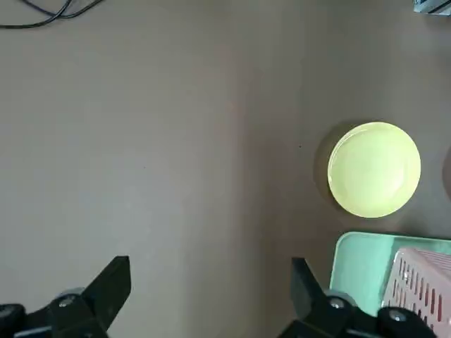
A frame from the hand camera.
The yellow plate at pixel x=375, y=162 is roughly 18.4 cm across.
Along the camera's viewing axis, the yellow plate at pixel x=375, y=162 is 53.4 cm out.
